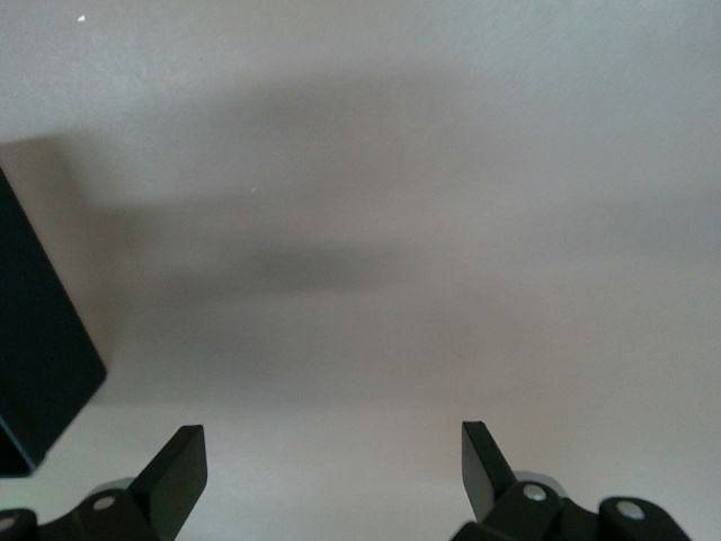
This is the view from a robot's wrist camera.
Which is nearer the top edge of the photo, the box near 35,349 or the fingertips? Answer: The box near 35,349.
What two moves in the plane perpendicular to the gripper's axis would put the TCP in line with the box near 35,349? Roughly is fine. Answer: Left: 24 centimetres, down: 2 centimetres.
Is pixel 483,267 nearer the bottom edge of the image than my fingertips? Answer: No.
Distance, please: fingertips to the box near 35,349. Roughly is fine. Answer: 30 centimetres.
